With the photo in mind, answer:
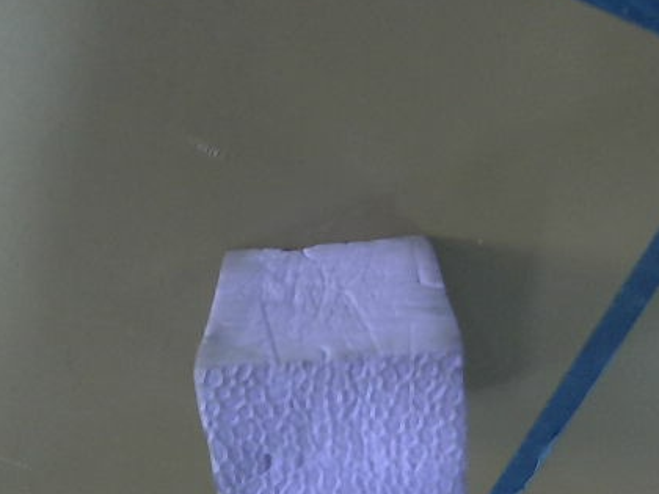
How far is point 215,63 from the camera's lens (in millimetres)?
189

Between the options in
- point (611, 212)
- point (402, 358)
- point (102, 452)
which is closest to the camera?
point (402, 358)

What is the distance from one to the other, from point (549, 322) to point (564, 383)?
23mm

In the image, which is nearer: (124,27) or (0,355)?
(124,27)

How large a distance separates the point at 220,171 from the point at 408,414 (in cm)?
8.7

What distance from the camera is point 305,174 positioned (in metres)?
0.200

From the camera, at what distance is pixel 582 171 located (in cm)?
20.0

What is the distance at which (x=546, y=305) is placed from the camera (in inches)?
8.50

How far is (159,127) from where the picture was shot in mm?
195

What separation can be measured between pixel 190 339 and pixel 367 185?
0.237 ft

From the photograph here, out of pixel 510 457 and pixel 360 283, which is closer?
pixel 360 283

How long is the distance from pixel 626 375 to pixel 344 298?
0.105m

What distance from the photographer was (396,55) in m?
0.188

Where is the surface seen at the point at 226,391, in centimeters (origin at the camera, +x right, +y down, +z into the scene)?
(-2.2, 3.0, 15.0)

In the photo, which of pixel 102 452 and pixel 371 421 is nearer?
pixel 371 421

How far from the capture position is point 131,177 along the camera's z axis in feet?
0.658

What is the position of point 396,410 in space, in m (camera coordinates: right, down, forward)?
(0.014, 0.034, 0.152)

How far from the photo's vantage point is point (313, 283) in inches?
7.25

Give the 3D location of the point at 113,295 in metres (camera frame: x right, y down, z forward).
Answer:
(-0.065, 0.015, 0.215)

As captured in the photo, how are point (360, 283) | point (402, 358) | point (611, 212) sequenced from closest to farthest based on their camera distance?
point (402, 358)
point (360, 283)
point (611, 212)

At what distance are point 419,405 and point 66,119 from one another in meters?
0.120

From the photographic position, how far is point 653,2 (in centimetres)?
18.4

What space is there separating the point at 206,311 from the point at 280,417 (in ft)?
0.236
